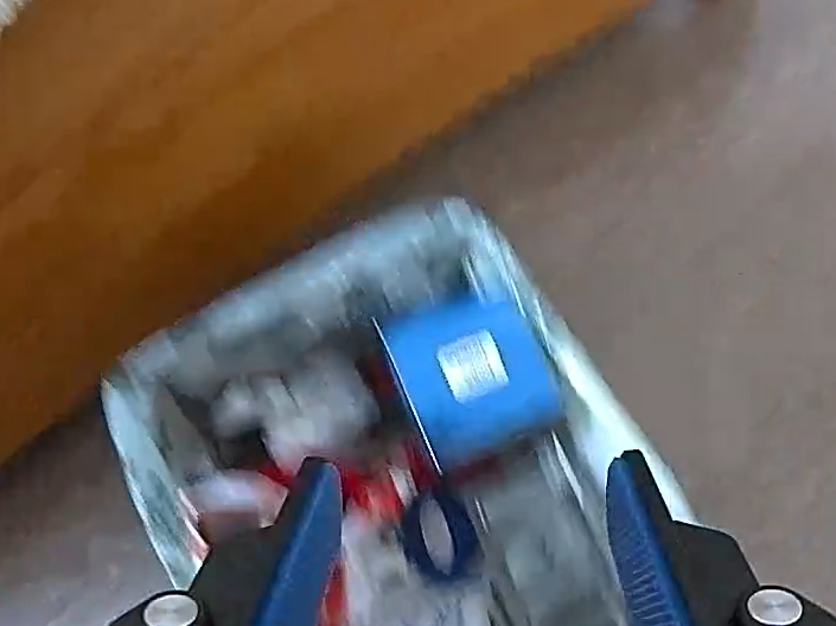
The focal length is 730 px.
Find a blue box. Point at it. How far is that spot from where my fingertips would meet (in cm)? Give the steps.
Where the fingertips would meet: pixel (482, 488), depth ≈ 12.9 cm
Blue box: pixel (471, 369), depth ≈ 30.3 cm
Ahead = object depth - fingertip depth = 30.3 - 12.9 = 17.4 cm
Right of the fingertips ≈ -0.3 cm
Down from the fingertips ≈ -0.2 cm
Total distance = √(ahead² + right² + down²) = √(17.4² + (-0.3)² + (-0.2)²) = 17.4 cm
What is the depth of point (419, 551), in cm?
38.2
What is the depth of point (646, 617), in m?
0.090
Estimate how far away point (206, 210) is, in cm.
43.1
